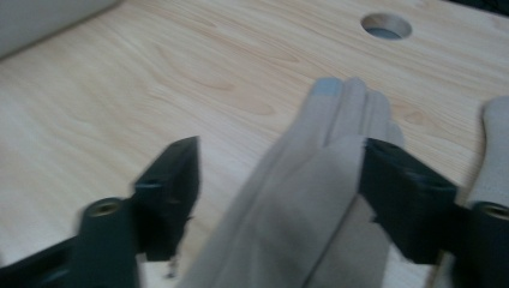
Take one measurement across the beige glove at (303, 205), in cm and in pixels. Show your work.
Actual span ≈ 8.5 cm
Edge pixels: (254, 172), (385, 260)
Span in pixels = √((385 − 254)² + (260 − 172)²) = 158 px
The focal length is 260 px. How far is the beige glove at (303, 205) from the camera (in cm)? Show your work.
Depth = focal length × actual span ÷ span in pixels = 260 × 8.5 ÷ 158 = 14.0 cm
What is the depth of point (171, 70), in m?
0.23
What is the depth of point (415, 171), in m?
0.07
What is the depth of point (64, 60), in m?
0.24
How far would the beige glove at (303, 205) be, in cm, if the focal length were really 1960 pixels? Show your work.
Depth = focal length × actual span ÷ span in pixels = 1960 × 8.5 ÷ 158 = 105.4 cm
